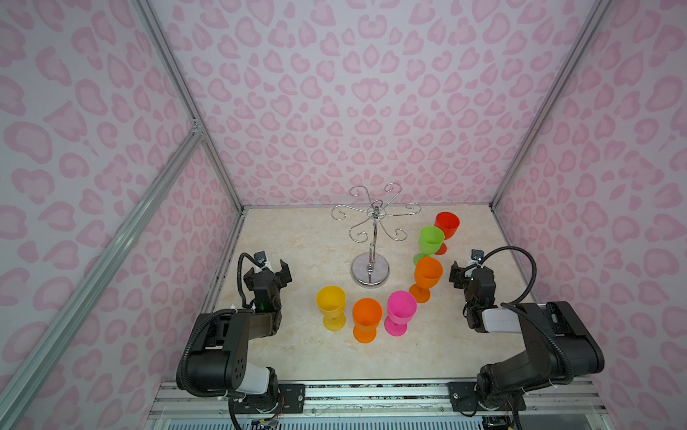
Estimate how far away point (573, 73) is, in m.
0.809
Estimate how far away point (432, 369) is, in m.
0.802
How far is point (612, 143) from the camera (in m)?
0.717
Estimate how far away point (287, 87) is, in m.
0.875
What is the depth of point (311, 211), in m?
1.217
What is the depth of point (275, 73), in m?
0.842
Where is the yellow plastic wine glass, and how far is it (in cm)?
(331, 300), 82.6 cm
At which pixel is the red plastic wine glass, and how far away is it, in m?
(449, 222), 0.957 m
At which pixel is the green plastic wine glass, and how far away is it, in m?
(432, 238), 0.968 m
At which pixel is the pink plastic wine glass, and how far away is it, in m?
(402, 308), 0.785 m
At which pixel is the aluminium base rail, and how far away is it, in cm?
(398, 401), 75.2 cm
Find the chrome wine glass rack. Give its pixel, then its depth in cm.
(371, 269), 99.8 cm
